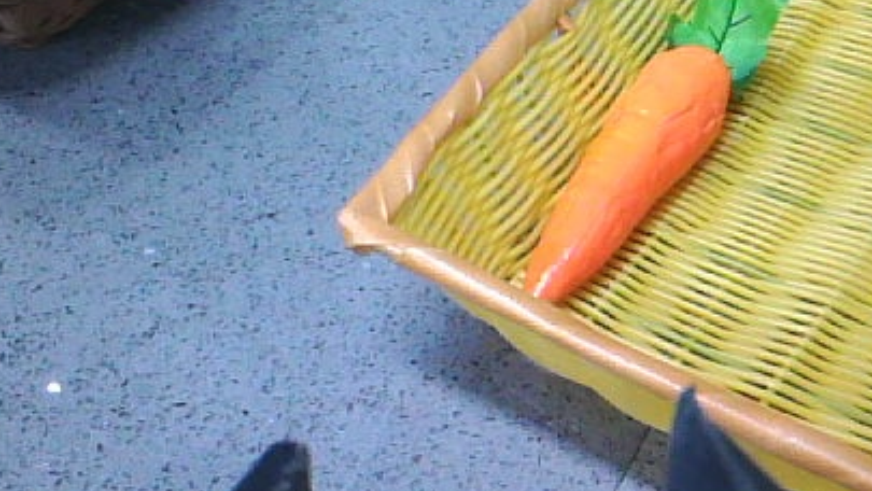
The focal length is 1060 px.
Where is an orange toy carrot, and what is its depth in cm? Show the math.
Position in the image: (666, 117)
Edges: (623, 94), (703, 152)
Size in the image = √((703 - 623)² + (152 - 94)²) = 99 px
Physical size ≈ 3.7 cm
Distance = focal length × physical size / size in the image = 1060 × 3.7 / 99 = 39.6 cm
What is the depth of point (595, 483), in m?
0.339
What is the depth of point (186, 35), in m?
0.480
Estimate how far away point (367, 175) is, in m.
0.427
